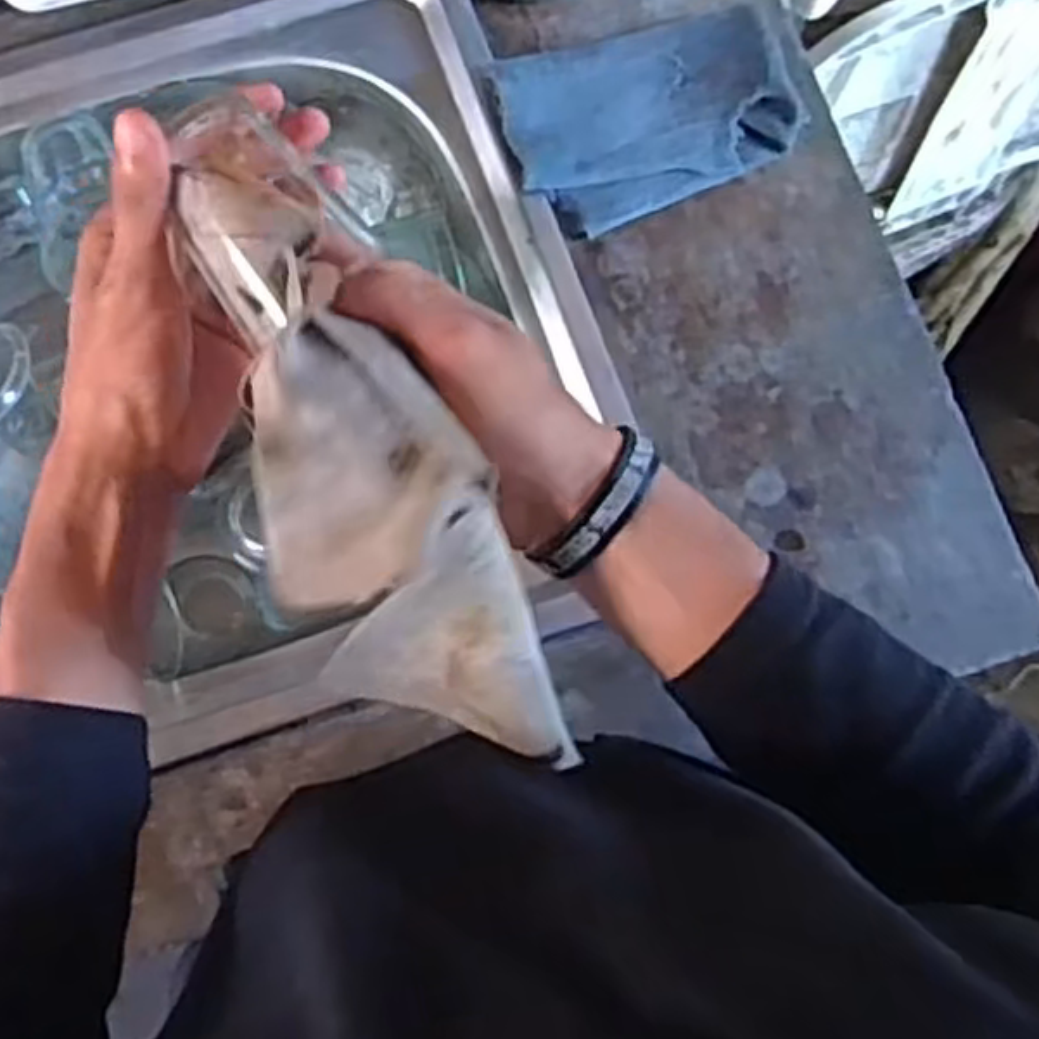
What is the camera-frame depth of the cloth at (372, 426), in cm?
38.7
